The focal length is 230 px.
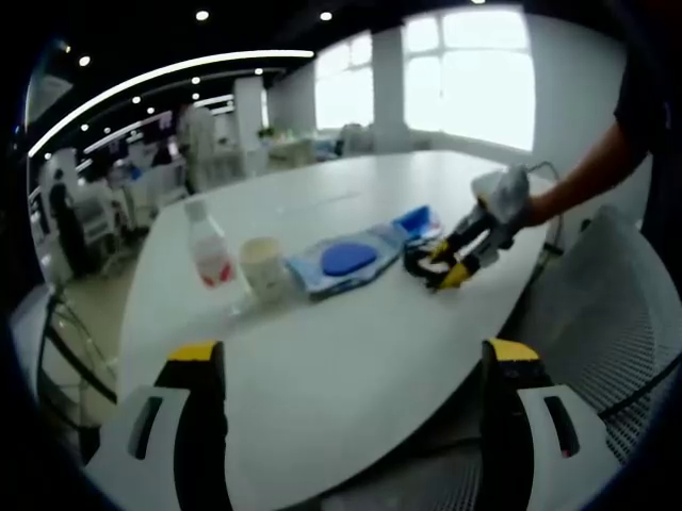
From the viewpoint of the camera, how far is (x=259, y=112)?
4.508 meters

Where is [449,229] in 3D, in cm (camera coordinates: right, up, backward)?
(24.2, 5.1, -51.8)

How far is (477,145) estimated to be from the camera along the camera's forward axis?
2093 millimetres

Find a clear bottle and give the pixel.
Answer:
(210, 247)

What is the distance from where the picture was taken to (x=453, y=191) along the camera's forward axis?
2.566ft

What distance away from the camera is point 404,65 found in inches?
89.35

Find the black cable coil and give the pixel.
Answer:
(424, 265)

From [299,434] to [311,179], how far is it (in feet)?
3.017

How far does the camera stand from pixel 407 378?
0.706 feet

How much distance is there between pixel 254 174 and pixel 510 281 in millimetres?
3240

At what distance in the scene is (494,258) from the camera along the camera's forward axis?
0.292m

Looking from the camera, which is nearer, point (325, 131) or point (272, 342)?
point (272, 342)

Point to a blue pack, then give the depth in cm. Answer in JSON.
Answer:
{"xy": [419, 224], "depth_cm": 49.8}

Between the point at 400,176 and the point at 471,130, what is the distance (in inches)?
76.25

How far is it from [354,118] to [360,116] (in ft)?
0.565

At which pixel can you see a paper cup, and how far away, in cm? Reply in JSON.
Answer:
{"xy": [263, 267], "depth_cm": 28.6}

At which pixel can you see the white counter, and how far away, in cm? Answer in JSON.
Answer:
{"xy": [352, 319], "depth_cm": 29.5}

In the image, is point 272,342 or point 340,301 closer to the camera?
point 272,342

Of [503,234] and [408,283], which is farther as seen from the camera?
[408,283]

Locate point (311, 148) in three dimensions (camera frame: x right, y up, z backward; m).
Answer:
(-0.549, 1.445, -2.956)

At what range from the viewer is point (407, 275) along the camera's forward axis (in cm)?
37.4

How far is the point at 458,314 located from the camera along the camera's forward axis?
11.41 inches
